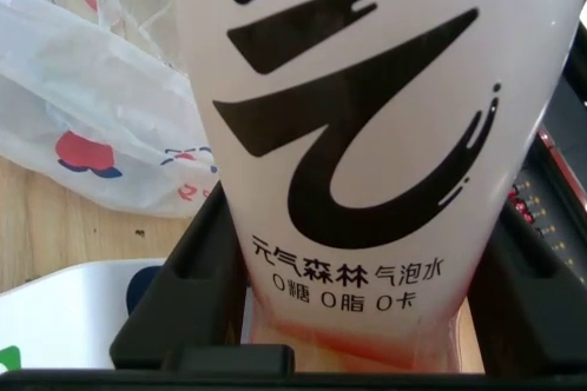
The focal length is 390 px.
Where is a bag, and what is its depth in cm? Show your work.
Location: (78, 106)
Edges: (35, 171), (105, 28)
Apparent size = sqrt((105 - 35)**2 + (171 - 28)**2) = 159 px
Real size ~ 7.0 cm
Depth = focal length * real size / apparent size = 390 * 7.0 / 159 = 17.2 cm
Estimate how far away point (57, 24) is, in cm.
15.9
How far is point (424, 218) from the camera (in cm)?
6.7
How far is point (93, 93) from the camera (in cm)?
17.4
